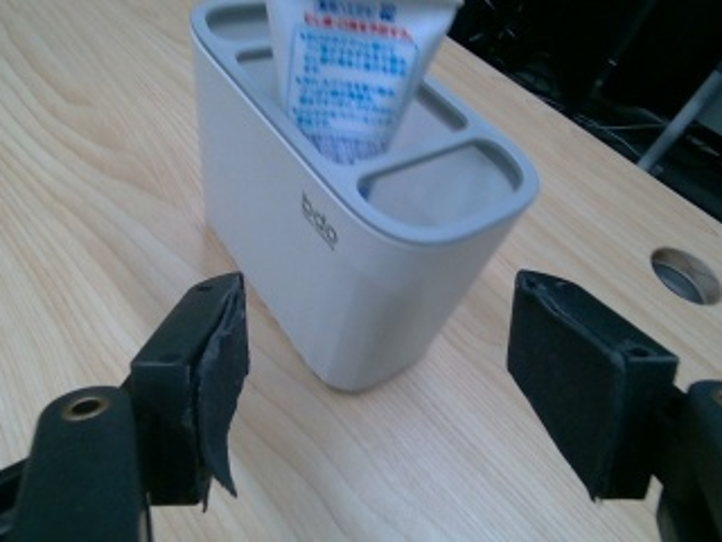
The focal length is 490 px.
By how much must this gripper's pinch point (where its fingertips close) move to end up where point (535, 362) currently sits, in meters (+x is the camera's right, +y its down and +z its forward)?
(0.028, 0.008, -0.021)

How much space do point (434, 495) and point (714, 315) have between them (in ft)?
0.786

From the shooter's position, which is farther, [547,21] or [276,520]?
[547,21]

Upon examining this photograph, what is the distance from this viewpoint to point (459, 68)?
46.5cm

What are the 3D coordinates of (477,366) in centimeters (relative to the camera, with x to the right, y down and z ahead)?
(6.0, 5.0, 25.8)

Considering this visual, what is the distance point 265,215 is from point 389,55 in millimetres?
83

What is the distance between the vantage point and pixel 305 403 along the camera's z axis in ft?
0.735

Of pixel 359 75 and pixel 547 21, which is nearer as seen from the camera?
pixel 359 75

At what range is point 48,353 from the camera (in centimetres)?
21.1

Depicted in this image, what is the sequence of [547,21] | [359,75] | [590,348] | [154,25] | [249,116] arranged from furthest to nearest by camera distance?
[547,21], [154,25], [249,116], [359,75], [590,348]

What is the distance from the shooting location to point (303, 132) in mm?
165

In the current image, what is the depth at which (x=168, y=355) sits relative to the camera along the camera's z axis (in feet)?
0.222

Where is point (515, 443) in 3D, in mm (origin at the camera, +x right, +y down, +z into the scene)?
(73, 82, 236)

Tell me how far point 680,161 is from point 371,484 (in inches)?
80.40

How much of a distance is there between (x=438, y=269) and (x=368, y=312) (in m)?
0.030

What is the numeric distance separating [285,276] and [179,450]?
0.143 m

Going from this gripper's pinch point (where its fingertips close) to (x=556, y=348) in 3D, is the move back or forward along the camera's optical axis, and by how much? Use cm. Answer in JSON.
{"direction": "back", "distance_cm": 2.8}

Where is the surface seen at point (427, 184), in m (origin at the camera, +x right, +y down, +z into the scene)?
(0.025, -0.033, 0.189)

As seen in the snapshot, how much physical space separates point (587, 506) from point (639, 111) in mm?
2083

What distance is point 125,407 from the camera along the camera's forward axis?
62 millimetres

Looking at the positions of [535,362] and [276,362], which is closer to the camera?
[535,362]

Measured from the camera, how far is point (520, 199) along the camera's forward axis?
17.4cm

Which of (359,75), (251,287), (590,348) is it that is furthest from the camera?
(251,287)

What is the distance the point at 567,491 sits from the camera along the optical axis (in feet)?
0.743

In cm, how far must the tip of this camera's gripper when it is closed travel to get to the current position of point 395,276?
5.1

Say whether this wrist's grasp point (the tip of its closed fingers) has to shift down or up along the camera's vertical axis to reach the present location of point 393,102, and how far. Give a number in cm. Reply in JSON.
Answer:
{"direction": "up", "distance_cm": 6.4}

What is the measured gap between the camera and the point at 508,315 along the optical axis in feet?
0.938
